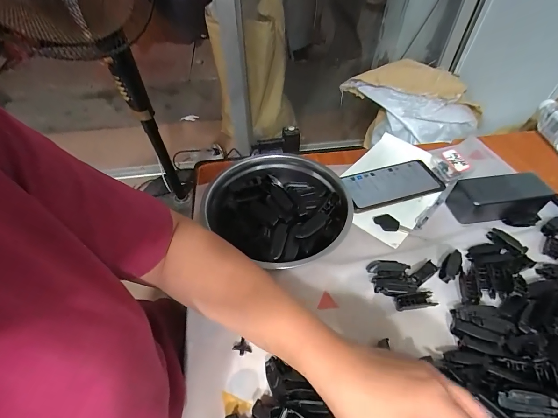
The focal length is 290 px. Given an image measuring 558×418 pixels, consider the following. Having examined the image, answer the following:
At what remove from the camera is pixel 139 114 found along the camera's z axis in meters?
0.883

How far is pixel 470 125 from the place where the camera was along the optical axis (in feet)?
3.336

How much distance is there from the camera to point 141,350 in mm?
220

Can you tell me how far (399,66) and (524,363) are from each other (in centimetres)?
102.6

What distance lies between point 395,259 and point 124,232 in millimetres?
331

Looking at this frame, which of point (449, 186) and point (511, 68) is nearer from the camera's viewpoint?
point (449, 186)

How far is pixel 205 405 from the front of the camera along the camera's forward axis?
12.03 inches

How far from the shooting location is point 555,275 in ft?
1.243

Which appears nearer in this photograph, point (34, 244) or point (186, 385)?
point (34, 244)

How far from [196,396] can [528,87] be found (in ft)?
4.547

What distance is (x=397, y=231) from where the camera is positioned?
17.19 inches

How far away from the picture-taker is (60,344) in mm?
170

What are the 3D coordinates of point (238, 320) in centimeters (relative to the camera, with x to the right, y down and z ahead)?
(-3.5, 9.7, 25.5)

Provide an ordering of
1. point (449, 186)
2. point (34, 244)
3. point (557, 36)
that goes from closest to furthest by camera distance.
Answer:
point (34, 244), point (449, 186), point (557, 36)

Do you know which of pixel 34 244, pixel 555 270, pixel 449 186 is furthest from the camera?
pixel 449 186

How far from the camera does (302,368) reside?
0.223 m

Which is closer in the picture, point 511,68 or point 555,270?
point 555,270

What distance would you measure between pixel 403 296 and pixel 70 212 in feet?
1.170

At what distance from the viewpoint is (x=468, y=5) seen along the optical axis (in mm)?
918

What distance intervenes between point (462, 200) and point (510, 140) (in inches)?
10.52

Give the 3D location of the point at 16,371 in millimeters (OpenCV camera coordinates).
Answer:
(-135, 84, 152)

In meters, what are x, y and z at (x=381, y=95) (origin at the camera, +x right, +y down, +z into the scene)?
(0.369, -0.408, 1.061)

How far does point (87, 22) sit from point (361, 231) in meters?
0.745
